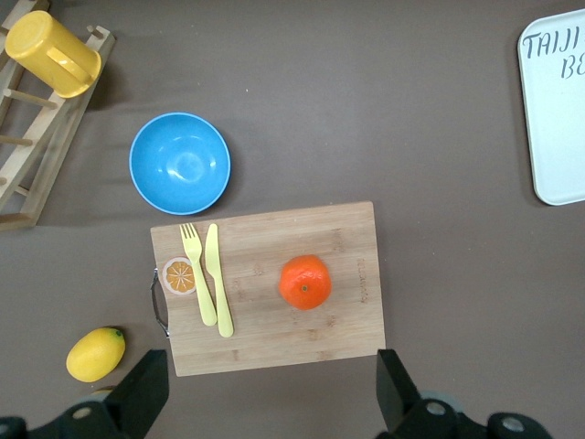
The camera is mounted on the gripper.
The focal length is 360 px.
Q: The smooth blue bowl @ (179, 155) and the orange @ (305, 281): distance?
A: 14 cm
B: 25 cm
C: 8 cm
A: B
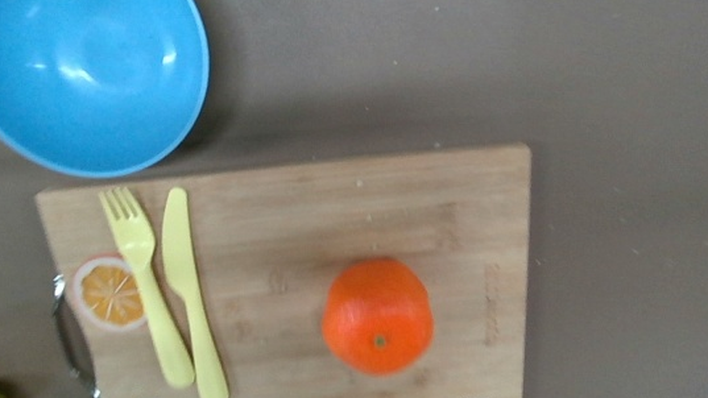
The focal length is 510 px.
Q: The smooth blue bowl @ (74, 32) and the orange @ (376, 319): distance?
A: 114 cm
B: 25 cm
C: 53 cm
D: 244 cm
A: B
